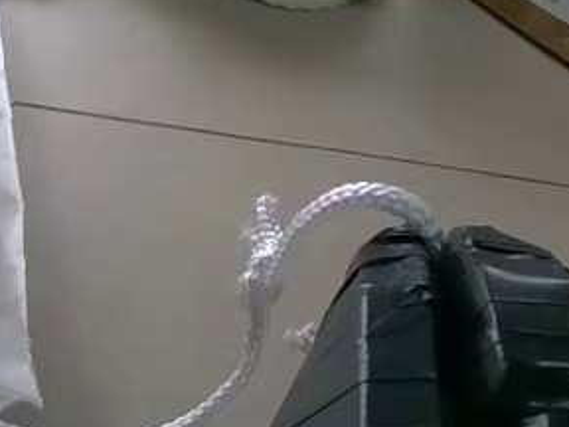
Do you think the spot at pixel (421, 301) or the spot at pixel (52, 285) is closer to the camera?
the spot at pixel (421, 301)
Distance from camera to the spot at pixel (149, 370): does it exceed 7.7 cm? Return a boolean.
true
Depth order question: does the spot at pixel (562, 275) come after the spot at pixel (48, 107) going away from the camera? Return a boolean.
false
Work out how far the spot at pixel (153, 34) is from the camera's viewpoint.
31.1 cm
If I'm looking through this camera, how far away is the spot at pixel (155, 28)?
31.6 cm
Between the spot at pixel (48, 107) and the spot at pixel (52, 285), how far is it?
8.1 cm
